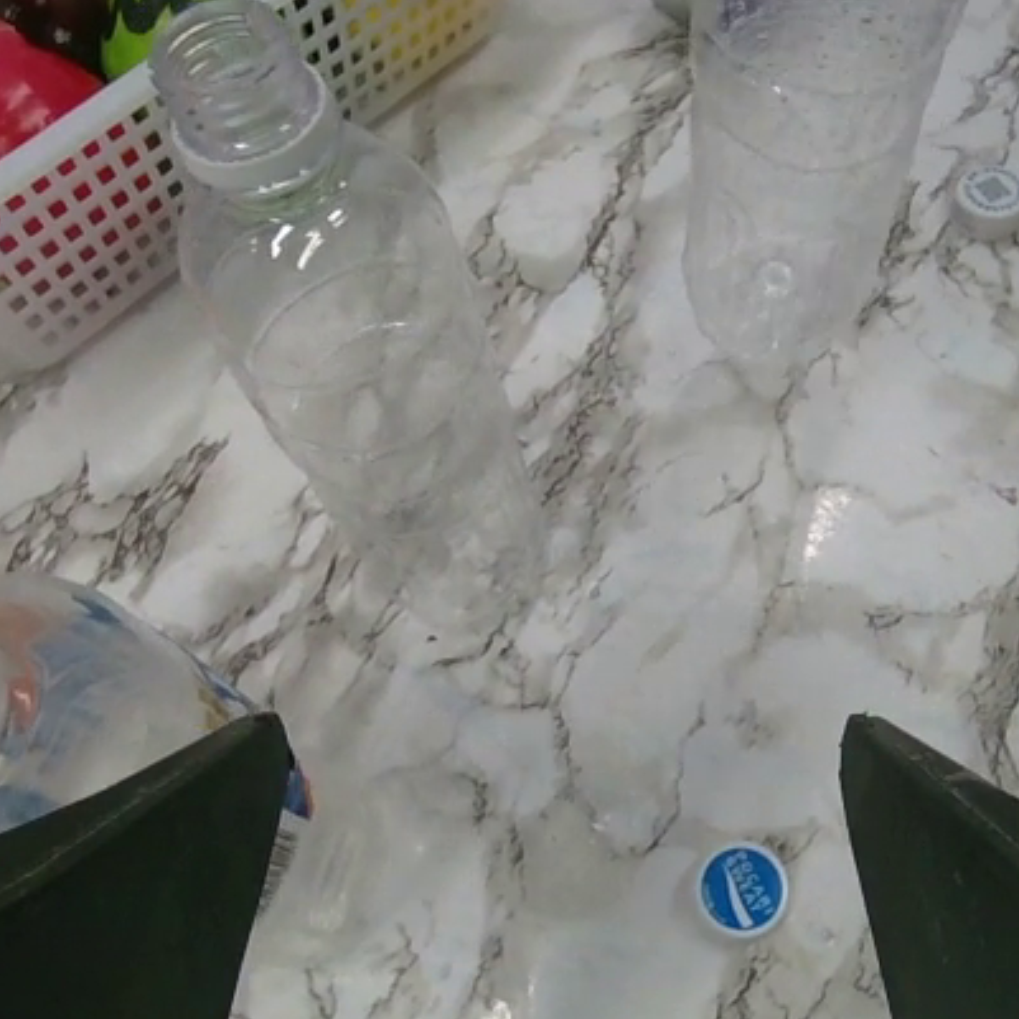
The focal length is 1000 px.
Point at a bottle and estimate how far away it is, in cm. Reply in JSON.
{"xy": [326, 273], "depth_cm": 21.0}
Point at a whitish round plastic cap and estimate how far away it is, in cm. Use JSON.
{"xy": [992, 194], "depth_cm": 40.2}
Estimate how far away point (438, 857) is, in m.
0.326
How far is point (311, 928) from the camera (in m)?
0.320
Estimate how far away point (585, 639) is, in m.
0.352
